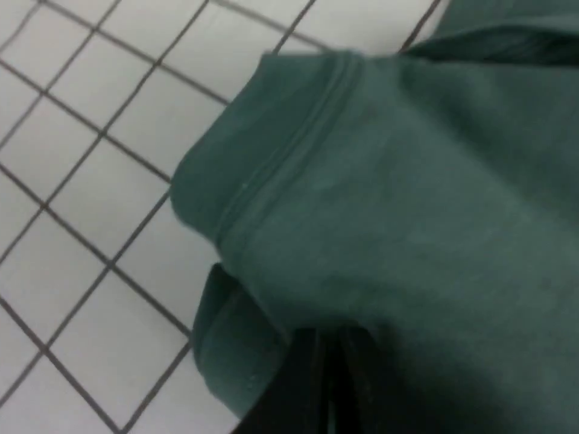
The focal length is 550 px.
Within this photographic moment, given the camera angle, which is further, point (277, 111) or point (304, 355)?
point (277, 111)

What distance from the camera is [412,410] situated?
0.081 m

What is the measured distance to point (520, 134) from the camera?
14.6 centimetres

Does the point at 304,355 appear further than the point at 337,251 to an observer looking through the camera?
No

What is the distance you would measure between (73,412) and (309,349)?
0.155 m

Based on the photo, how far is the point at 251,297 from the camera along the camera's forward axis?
0.450 feet

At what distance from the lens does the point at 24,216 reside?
0.923ft

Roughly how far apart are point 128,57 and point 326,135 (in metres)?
0.195

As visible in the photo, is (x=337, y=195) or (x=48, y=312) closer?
(x=337, y=195)

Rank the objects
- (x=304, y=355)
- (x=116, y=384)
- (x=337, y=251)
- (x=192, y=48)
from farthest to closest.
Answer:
(x=192, y=48) → (x=116, y=384) → (x=337, y=251) → (x=304, y=355)

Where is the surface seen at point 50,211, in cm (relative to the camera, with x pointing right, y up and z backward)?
(-11.7, 0.2, -27.5)

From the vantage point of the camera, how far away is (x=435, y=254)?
126 mm

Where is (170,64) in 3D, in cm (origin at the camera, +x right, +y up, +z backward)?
(-6.0, 7.8, -28.3)

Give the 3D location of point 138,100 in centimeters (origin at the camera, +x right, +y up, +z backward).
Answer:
(-7.6, 5.9, -28.3)

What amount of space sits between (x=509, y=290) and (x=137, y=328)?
0.503 ft

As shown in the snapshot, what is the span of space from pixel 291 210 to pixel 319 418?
59 millimetres

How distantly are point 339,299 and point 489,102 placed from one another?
73mm

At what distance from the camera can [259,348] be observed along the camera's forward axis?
0.137m

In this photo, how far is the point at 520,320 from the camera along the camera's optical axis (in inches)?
4.63

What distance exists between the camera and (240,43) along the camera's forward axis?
10.52 inches

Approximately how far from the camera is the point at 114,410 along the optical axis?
0.690 ft

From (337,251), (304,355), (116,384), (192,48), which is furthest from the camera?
(192,48)

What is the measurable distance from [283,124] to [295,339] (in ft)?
0.212
